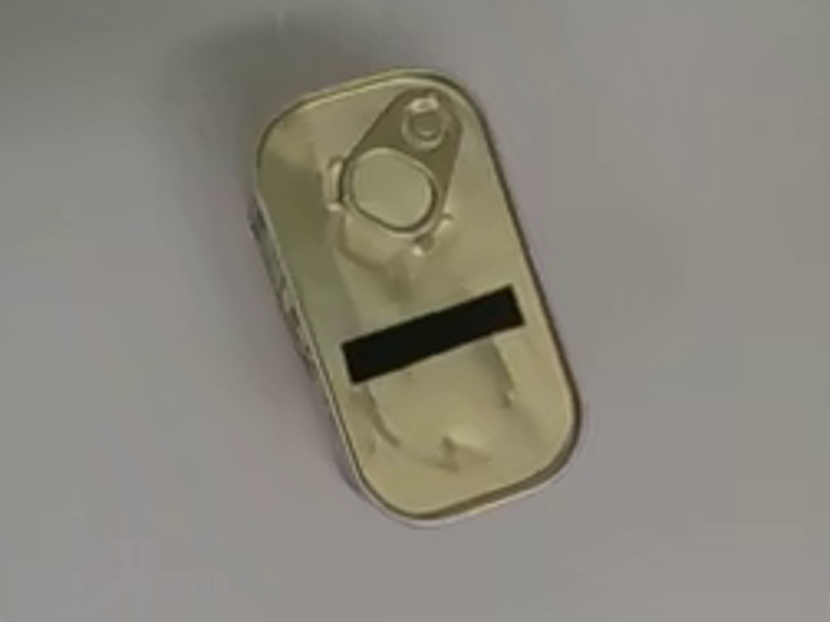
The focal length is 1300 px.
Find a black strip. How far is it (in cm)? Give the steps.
Position in the image: (433, 337)
Opposite edges: (350, 364), (517, 305)
Apparent size = √((517 − 350)² + (364 − 305)²) = 177 px
True size ≈ 4.1 cm
Distance = focal length × true size ÷ apparent size = 1300 × 4.1 ÷ 177 = 30.1 cm
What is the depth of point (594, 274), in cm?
35.3
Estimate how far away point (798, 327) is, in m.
0.366
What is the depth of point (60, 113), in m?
0.322
